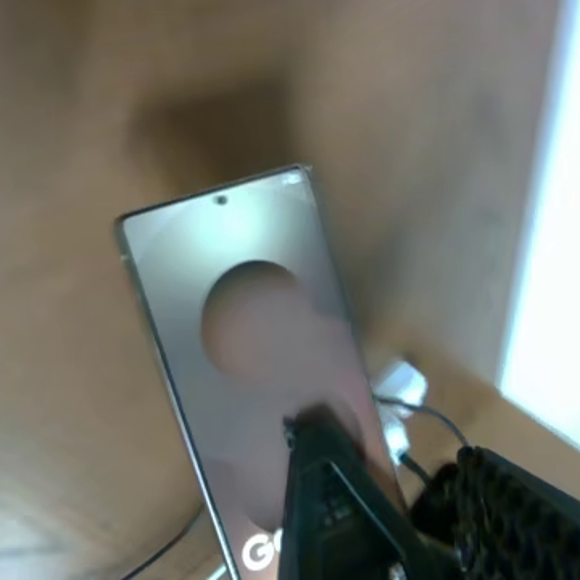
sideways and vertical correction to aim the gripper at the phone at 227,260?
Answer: right by 0.1 cm, up by 0.4 cm
